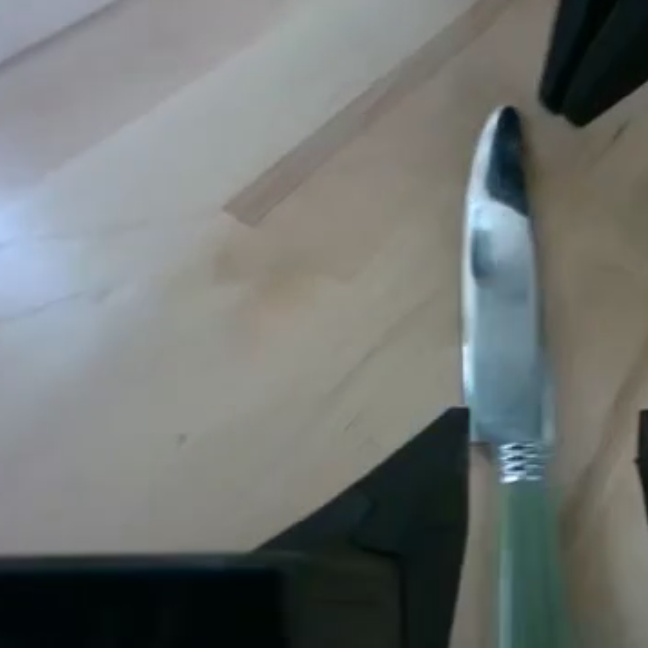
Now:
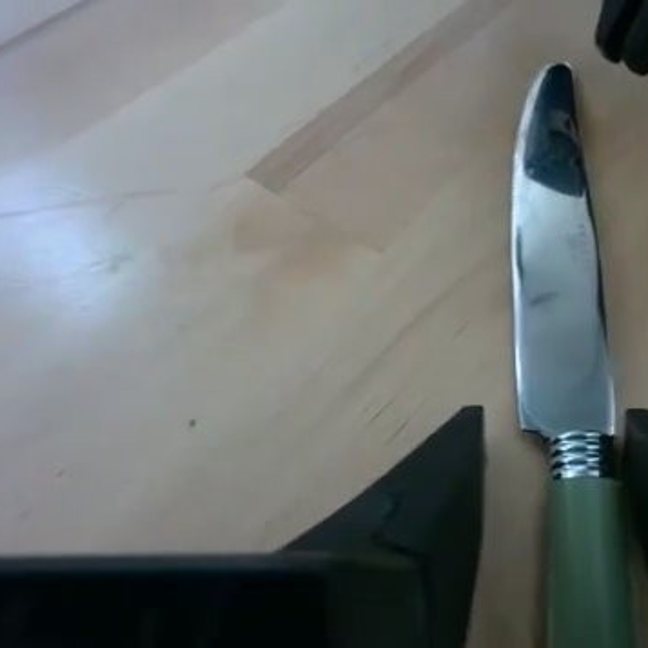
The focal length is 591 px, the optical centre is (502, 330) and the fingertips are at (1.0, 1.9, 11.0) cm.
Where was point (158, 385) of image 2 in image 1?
[146, 404]
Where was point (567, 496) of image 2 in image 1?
[510, 501]
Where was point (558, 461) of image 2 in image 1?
[500, 471]
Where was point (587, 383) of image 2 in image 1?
[528, 398]
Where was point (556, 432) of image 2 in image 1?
[501, 443]
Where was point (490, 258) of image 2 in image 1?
[446, 286]
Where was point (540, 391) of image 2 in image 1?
[489, 404]
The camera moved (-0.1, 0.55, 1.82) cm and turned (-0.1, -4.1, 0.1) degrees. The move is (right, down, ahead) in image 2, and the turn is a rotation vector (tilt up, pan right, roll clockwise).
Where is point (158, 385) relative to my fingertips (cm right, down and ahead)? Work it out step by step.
Same point in image 1: (146, 404)
Lens distortion: small
Corrected for the turn = (146, 404) rotated by (0.1, 4.1, -0.1) degrees = (202, 401)
Disparity in x = 202 - 158 = 44 px
Pixels from centre = 202 - 502 = -300 px
Depth = (focal length * move right - pixels from centre * move ahead) / disparity = (591 * (-0.1) - (-300) * 1.82) / 44 = (-59.1 - (-546)) / 44 = 486.9 / 44 = 11.1 cm
Right of the camera = (x - centre x) * depth / focal length = (158 - 502) * 11.1 / 591 = -6.5 cm
Down from the camera = (y - centre y) * depth / focal length = (385 - 330) * 11.1 / 591 = 1.0 cm
From the fingertips = (right, down, depth) - fingertips = (-6.5, 1.0, 11.1) - (1.0, 1.9, 11.0) = (-7.5, -0.9, 0.1) cm
Between the fingers? no
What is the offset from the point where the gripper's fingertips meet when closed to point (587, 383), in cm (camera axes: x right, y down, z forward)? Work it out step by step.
Same point in image 1: (528, 398)
Lens distortion: small
Corrected for the turn = (528, 398) rotated by (0.1, 4.1, -0.1) degrees = (571, 397)
Disparity in x = 571 - 587 = -16 px
Pixels from centre = 571 - 502 = 69 px
Depth = (focal length * move right - pixels from centre * move ahead) / disparity = (591 * (-0.1) - 69 * 1.82) / (-16) = (-59.1 - 125.58) / (-16) = -184.68 / (-16) = 11.5 cm
Right of the camera = (x - centre x) * depth / focal length = (587 - 502) * 11.5 / 591 = 1.7 cm
Down from the camera = (y - centre y) * depth / focal length = (383 - 330) * 11.5 / 591 = 1.0 cm
From the fingertips = (right, down, depth) - fingertips = (1.7, 1.0, 11.5) - (1.0, 1.9, 11.0) = (0.7, -0.9, 0.5) cm
Between the fingers? maybe
